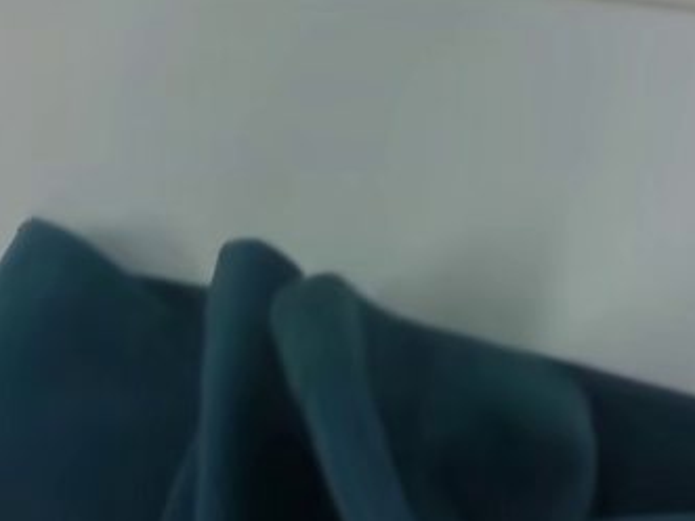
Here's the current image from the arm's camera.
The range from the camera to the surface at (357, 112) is 34.2 cm.
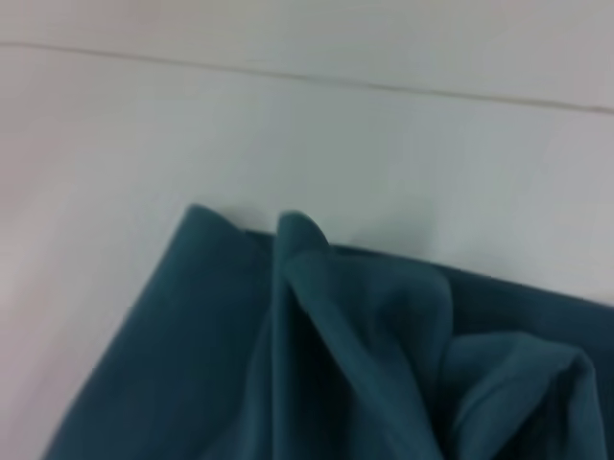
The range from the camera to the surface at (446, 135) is 31.4 cm.
